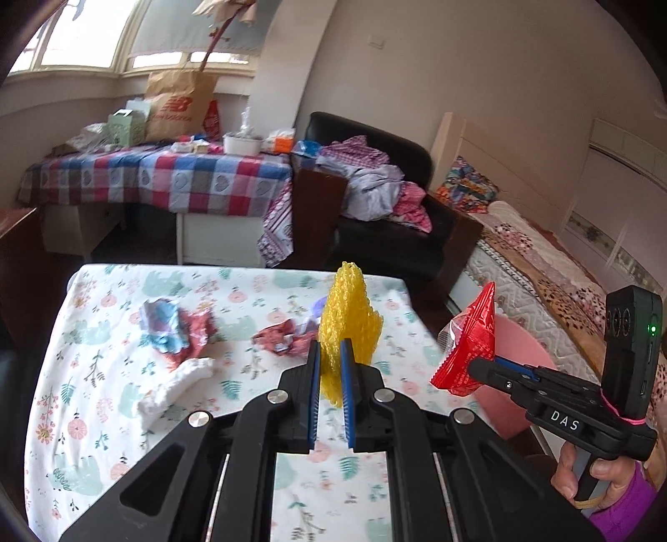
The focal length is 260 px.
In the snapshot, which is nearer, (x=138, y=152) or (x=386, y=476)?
(x=386, y=476)

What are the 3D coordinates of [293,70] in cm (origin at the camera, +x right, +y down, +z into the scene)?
(-20.2, -112.8, 100.9)

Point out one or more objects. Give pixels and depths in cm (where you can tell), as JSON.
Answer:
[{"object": "white tissue", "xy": [175, 388], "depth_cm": 17.1}, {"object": "yellow bubble-wrap sheet", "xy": [348, 317], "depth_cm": 14.8}, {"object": "floral table", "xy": [104, 396]}, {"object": "pink bin", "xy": [521, 346], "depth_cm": 38.7}, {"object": "blue-and-red crumpled wrapper", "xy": [175, 325], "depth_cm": 22.5}, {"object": "red crumpled wrapper", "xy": [284, 338], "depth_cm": 23.8}]

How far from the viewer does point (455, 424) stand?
6.1 centimetres

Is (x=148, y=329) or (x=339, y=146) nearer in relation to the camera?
(x=148, y=329)

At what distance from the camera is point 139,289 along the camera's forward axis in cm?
26.0

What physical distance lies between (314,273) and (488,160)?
1.819 metres

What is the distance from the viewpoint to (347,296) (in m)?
0.155

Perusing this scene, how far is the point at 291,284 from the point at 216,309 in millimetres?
111

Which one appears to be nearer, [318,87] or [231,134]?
[231,134]

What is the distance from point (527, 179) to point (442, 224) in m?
1.456

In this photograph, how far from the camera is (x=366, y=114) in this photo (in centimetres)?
130.8

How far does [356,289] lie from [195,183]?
32.35 inches

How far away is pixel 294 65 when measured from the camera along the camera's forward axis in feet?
3.253

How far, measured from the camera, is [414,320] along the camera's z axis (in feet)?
1.218

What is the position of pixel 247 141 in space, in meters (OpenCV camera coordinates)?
(-0.333, -0.561, 0.871)

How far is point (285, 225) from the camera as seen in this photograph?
86.0 centimetres

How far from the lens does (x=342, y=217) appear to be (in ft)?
3.283
